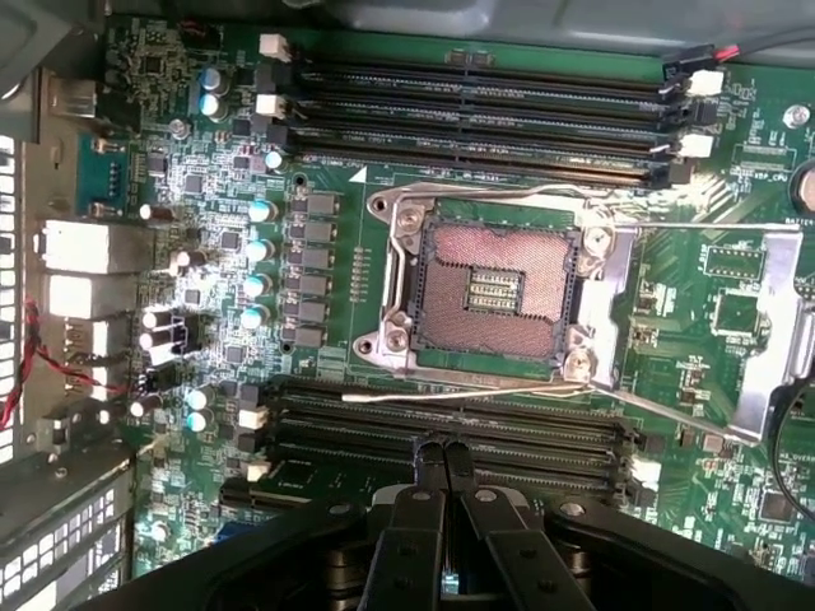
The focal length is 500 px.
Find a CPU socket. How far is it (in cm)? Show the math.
Location: (518, 293)
Endpoints: (387, 274), (613, 296)
Size in the image = sqrt((613 - 387)^2 + (296 - 274)^2) = 227 px
True size ≈ 8.4 cm
Depth = focal length * true size / size in the image = 500 * 8.4 / 227 = 18.5 cm
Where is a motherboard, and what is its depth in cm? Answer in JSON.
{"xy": [539, 255], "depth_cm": 18.9}
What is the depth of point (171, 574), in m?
0.08
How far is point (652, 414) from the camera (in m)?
0.19
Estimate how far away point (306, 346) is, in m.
0.20
